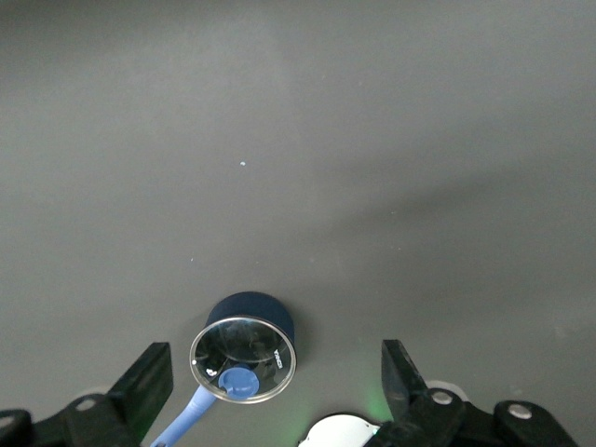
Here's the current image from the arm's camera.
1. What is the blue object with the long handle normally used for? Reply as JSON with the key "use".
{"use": "heating or cooking food"}
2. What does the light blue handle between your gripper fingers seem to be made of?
It seems to be made of smooth plastic.
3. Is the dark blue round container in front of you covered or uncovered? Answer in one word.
Covered
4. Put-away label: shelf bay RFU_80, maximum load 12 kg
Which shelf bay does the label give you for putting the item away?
Shelf bay RFU_80
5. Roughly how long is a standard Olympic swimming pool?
50 metres
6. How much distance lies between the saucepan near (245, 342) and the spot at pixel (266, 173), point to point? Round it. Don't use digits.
twenty-seven centimetres
